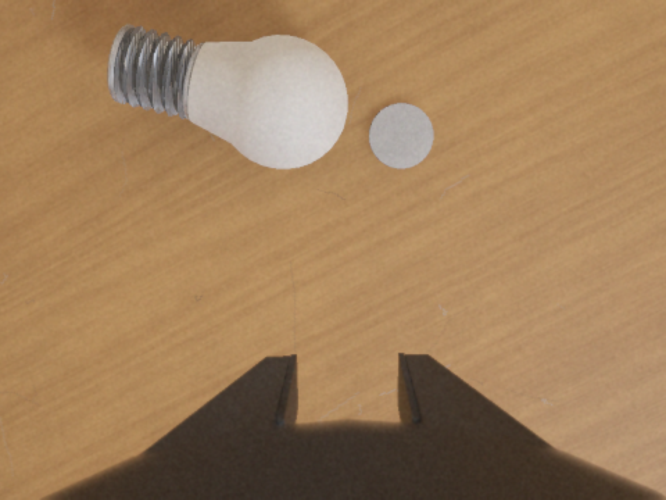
**Question:** distance camera the coin at (401, 135)
Roughly is fine. Say it as you would aloud.
**Answer:** Twenty-three centimetres

**Question:** If I'm looking through this camera, how far away is the surface at (150, 102)? Roughly is fine. Say it as you would aloud.
**Answer:** Twenty-one centimetres

**Question:** Next: the bulb at (236, 90) or the surface at (83, 459), which is closer to the camera?
**Answer:** The bulb at (236, 90)

**Question:** I'm checking: the surface at (497, 2) further than 14 centimetres from the camera?
**Answer:** Yep

**Question:** Tell me how far into the scene the surface at (372, 353) sits, measured from the camera. Roughly is fine. Say it as you would aloud.
**Answer:** Twenty-five centimetres

**Question:** Depth order question: does the surface at (330, 86) come after the surface at (632, 182) going away from the camera?
**Answer:** Nope

**Question:** Depth reading at the surface at (453, 214)? Roughly is fine. Say it as you would aloud.
**Answer:** Twenty-four centimetres

**Question:** Q: distance between the bulb at (236, 90) and the coin at (401, 135)? Roughly is fine. Say it as you would aloud.
**Answer:** Seven centimetres

